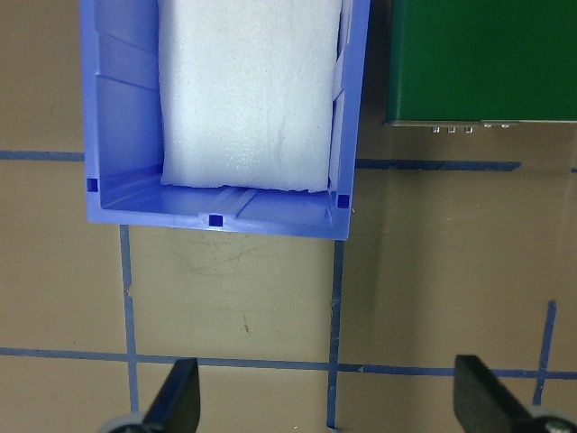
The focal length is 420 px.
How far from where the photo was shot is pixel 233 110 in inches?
15.90

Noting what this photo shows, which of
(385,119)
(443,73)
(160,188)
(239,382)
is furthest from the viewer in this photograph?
(239,382)

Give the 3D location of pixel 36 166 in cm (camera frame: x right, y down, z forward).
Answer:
(-29.0, -5.5, 47.0)

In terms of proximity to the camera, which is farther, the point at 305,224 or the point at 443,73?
the point at 443,73

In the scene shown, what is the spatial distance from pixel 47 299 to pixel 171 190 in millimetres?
239

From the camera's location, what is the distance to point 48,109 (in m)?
0.45

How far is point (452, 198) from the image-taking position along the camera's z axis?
0.46 meters

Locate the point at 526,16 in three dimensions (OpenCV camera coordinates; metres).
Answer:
(0.186, -0.161, 0.339)

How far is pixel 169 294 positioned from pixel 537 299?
429 millimetres

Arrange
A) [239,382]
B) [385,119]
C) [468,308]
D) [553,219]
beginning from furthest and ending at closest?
[239,382], [468,308], [553,219], [385,119]

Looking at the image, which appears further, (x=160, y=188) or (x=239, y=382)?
(x=239, y=382)

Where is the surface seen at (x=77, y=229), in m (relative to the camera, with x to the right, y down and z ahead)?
(-0.252, 0.016, 0.487)

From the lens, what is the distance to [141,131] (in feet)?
1.29

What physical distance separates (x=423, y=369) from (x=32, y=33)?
0.57 m

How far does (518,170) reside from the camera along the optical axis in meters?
0.44

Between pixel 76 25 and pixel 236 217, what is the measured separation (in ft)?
0.93

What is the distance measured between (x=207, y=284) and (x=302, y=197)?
0.17m

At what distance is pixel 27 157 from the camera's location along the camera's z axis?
1.534 feet

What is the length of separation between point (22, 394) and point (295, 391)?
0.36 metres

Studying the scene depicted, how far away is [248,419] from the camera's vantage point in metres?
0.55

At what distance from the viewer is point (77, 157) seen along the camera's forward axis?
1.523ft

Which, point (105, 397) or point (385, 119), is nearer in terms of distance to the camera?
point (385, 119)

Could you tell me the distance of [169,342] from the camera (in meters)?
0.52
